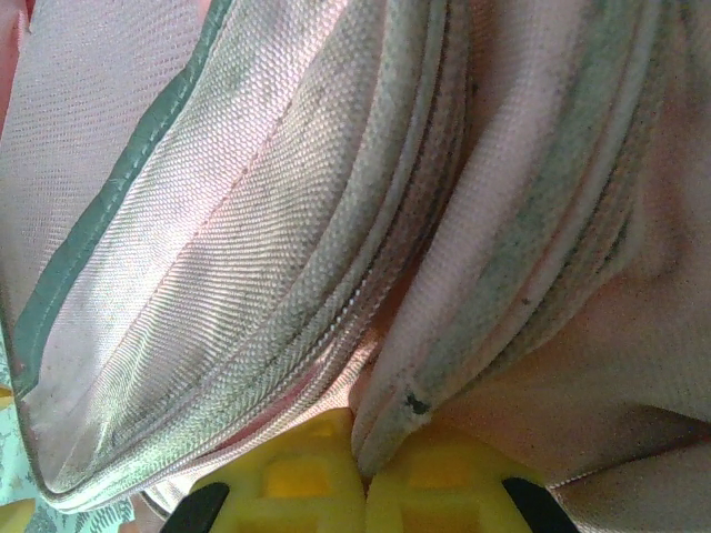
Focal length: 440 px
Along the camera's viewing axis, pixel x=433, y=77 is 6.5 centimetres out.
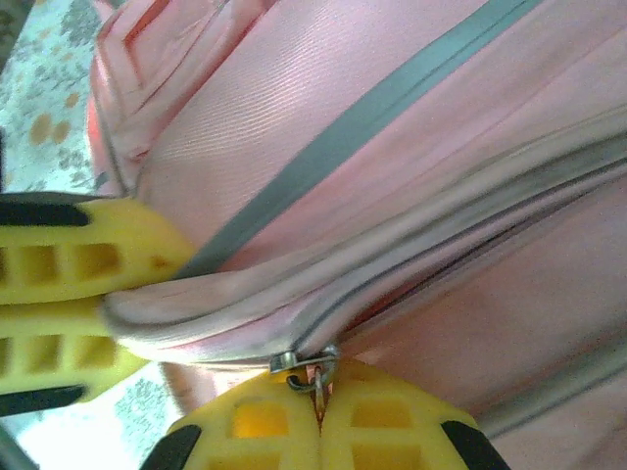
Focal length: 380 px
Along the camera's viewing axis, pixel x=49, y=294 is 9.5 centimetres out.
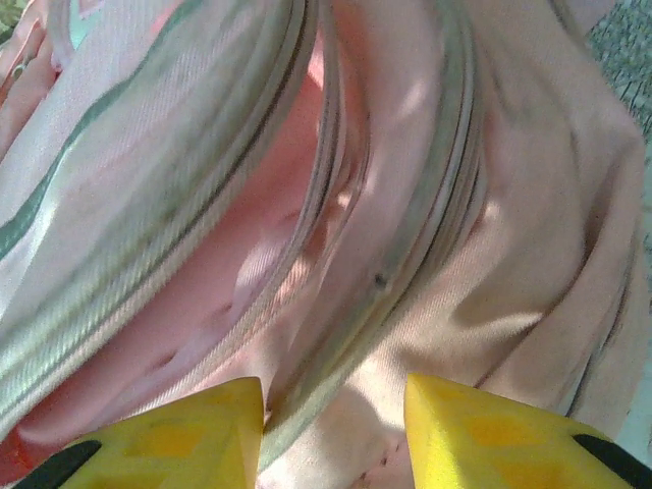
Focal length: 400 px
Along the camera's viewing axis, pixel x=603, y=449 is 5.9 centimetres out.
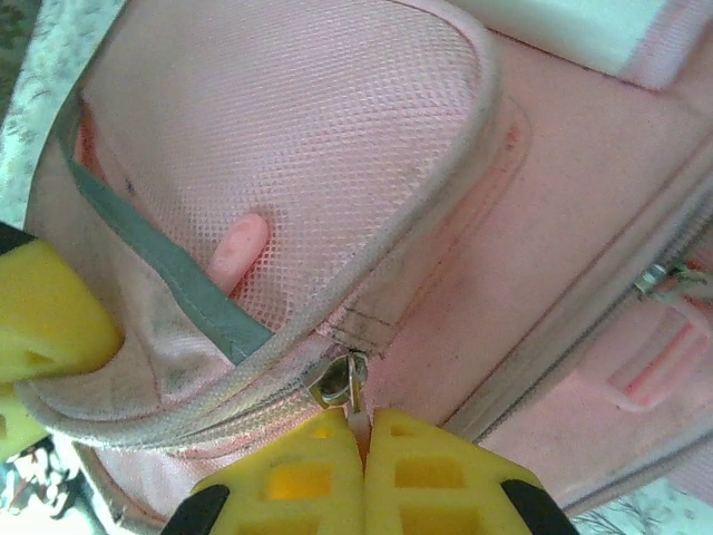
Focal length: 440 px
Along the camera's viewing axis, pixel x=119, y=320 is 11.9 centimetres out.
